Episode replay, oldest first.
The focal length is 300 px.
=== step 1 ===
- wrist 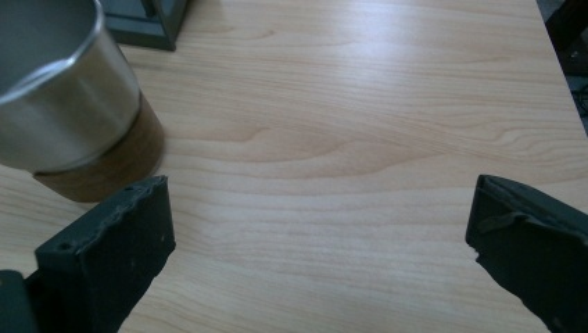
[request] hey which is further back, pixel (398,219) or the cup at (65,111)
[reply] pixel (398,219)
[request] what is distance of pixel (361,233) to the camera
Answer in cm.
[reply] 15.8
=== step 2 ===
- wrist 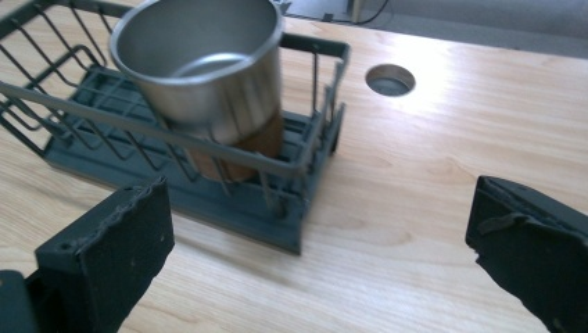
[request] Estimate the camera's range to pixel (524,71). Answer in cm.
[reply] 30.4
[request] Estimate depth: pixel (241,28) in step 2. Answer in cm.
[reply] 17.4
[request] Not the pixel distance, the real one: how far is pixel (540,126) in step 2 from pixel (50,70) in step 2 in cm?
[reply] 41.1
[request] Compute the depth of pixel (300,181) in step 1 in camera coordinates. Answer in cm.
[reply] 17.4
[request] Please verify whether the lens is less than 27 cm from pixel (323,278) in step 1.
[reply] yes
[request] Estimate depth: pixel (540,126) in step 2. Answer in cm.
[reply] 26.4
